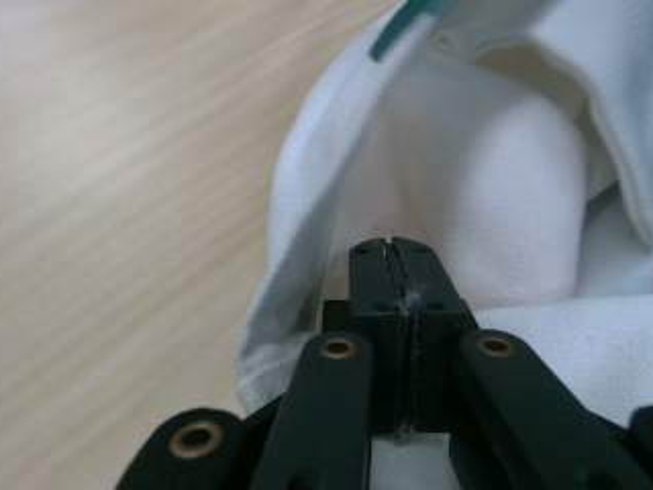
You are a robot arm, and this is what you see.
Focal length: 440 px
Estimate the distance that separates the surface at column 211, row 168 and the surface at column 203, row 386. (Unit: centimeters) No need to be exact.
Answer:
9 cm
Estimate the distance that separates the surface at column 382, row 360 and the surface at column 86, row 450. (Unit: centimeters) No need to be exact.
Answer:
10 cm
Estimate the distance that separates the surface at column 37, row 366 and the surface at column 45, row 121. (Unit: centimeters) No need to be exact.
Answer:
12 cm
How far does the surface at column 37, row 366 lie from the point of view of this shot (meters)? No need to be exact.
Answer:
0.15 m
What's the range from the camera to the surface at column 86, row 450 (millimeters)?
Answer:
131 mm
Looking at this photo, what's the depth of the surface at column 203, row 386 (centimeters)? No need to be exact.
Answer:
14 cm
